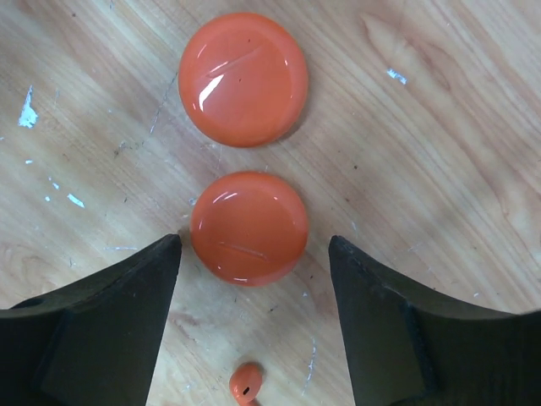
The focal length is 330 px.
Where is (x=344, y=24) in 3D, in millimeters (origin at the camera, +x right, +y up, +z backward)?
(31, 72, -132)

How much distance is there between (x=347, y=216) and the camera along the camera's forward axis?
0.490 ft

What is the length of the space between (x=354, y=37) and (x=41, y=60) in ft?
0.431

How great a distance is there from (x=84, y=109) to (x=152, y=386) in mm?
141

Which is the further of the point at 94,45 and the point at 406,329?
the point at 94,45

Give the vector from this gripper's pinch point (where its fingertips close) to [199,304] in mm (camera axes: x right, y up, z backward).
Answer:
(-27, -31, -11)

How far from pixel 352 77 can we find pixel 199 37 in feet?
0.208

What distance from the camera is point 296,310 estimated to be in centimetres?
16.0

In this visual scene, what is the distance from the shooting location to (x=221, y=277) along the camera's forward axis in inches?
5.43

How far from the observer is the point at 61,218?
153 mm

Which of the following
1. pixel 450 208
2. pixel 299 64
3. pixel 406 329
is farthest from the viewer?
pixel 450 208

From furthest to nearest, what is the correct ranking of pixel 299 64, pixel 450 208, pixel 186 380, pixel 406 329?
pixel 186 380, pixel 450 208, pixel 299 64, pixel 406 329

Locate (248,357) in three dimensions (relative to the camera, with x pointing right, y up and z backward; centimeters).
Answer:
(-1.0, -7.9, -16.6)

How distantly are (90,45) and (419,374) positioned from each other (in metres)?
0.161

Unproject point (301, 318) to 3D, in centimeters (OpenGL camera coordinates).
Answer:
(1.6, -5.7, -16.1)

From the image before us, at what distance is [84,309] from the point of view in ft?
0.240

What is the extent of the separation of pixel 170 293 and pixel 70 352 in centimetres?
7.0

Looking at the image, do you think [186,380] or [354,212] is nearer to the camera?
[354,212]

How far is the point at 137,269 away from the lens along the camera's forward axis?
0.338ft

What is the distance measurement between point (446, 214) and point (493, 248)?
0.028 metres

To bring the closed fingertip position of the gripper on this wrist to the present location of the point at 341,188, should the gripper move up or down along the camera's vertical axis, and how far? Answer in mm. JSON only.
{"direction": "up", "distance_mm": 25}

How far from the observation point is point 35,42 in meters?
0.136

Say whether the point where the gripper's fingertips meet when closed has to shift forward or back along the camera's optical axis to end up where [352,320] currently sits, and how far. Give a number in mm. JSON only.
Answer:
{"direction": "back", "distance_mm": 37}

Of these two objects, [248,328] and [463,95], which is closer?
[463,95]

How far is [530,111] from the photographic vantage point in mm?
138

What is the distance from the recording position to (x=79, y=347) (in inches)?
2.81

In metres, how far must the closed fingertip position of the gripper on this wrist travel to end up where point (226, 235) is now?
0.021
